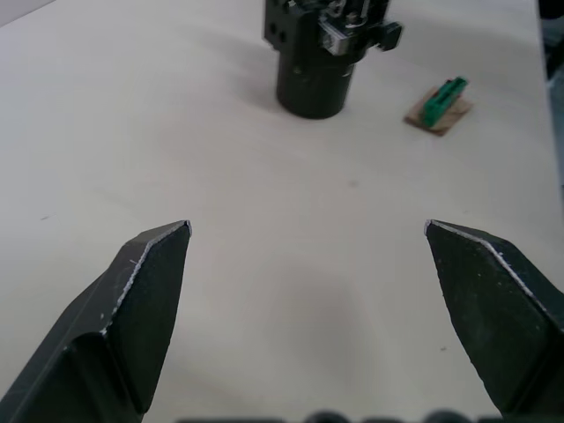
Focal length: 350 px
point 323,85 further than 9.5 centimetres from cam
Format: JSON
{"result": true}

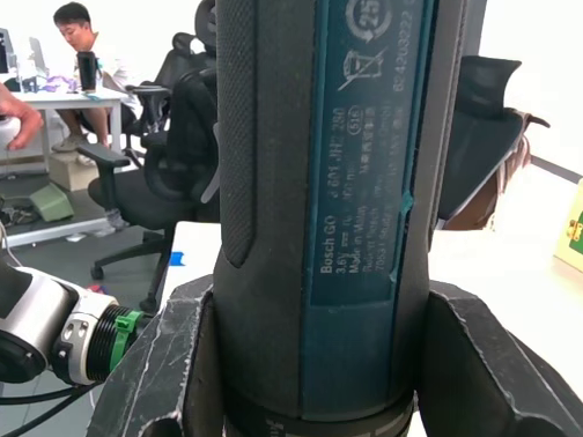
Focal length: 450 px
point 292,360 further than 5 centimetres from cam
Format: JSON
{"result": true}

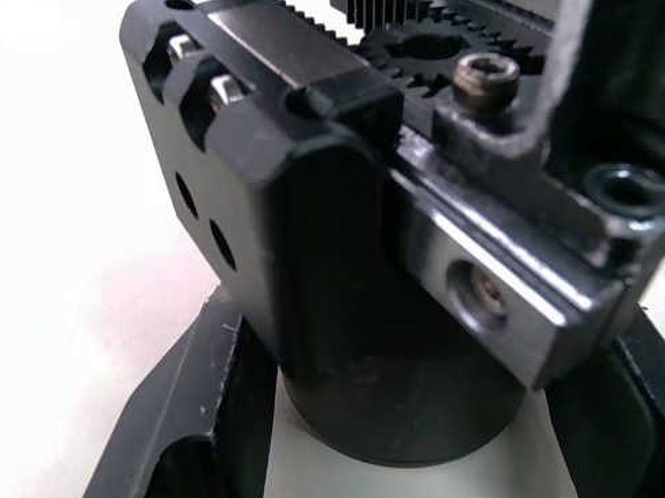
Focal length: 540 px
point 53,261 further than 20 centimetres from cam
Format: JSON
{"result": false}

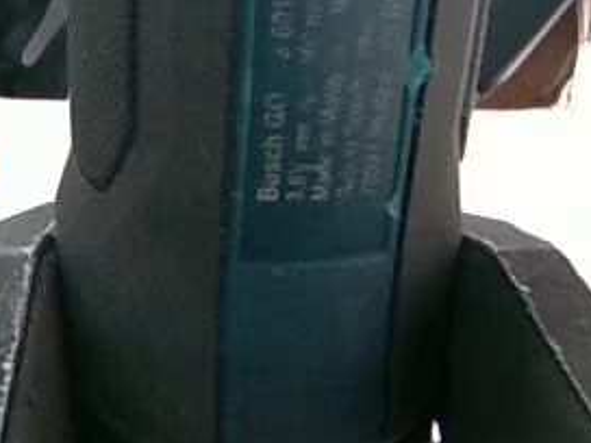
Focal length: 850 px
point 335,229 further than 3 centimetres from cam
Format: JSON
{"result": true}

